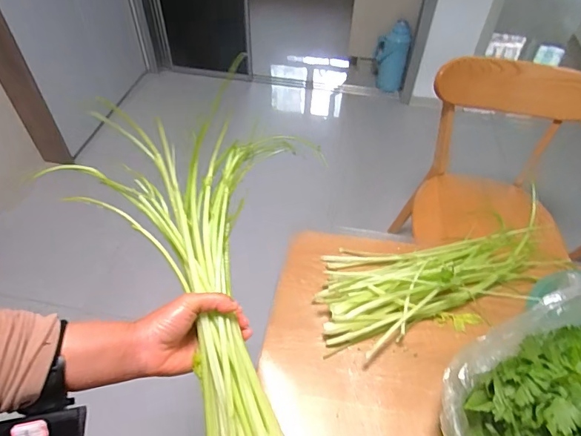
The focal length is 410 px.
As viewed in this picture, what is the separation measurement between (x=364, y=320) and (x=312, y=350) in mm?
90

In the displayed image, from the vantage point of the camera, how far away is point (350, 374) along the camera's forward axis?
0.593 metres

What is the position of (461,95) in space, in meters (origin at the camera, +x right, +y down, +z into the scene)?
(0.468, -0.336, 1.135)

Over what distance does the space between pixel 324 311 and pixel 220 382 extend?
25.3cm

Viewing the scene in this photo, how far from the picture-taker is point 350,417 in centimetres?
55.4

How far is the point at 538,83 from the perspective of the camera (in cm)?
112.0

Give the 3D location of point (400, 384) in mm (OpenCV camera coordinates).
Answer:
(156, 236, 586)

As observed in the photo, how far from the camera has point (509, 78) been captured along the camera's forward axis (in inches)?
44.59

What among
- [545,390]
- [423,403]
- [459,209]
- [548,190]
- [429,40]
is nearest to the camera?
[545,390]

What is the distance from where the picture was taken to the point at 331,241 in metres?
0.742

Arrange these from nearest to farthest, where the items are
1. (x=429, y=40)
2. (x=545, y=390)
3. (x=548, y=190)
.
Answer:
(x=545, y=390), (x=548, y=190), (x=429, y=40)

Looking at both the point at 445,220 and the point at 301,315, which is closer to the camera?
the point at 301,315

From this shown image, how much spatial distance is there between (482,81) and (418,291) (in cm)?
76.7

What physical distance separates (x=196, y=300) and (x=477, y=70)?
1.034 meters

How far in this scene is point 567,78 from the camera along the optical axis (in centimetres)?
109.2

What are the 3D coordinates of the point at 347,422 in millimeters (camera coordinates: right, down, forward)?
(75, 272, 551)

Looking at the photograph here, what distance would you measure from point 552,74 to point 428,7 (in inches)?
43.25

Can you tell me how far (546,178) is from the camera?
74.78 inches

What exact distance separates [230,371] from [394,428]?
10.10 inches

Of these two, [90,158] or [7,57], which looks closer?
[7,57]

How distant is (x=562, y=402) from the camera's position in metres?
0.452

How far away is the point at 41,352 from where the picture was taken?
0.357 m

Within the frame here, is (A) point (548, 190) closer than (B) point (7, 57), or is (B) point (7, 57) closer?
(B) point (7, 57)
